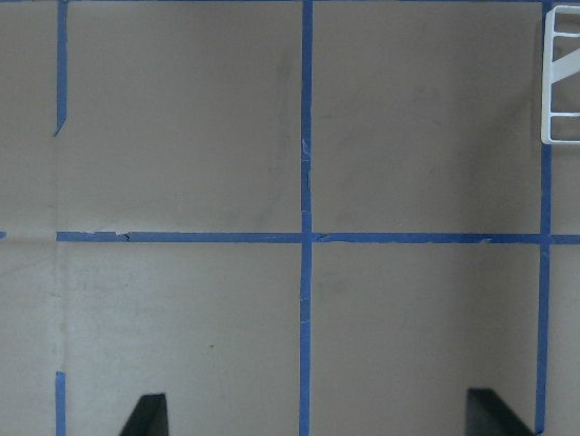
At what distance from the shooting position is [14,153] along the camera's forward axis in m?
0.481

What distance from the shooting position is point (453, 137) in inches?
19.28

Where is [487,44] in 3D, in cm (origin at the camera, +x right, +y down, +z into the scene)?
(19.5, -17.1, 48.9)

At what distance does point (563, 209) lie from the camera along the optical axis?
49.2 centimetres

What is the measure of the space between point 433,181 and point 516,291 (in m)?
0.137

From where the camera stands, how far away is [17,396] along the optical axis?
48.4cm

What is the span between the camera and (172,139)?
48.4 centimetres

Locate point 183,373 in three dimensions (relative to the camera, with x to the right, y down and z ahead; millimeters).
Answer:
(-107, 156, 487)

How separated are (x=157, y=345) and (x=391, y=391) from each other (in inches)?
9.40

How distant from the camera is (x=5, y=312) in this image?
0.483m

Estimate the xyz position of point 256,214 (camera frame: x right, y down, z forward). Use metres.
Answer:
(-0.034, -0.004, 0.487)

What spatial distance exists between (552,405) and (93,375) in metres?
0.463

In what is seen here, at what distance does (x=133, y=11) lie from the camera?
0.483 m

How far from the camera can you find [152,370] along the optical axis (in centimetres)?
48.7

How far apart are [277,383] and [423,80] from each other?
0.335 m

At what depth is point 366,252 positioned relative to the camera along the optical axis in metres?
0.489

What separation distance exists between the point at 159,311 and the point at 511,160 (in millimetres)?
380

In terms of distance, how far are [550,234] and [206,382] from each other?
0.373 meters
